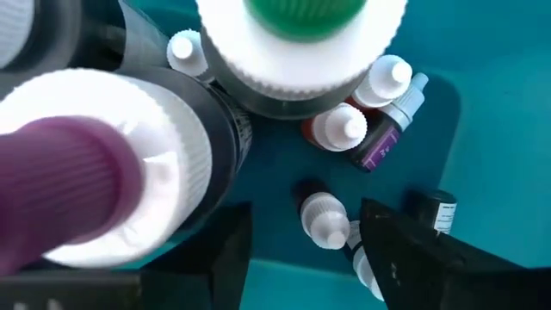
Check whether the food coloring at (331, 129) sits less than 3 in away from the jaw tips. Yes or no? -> yes
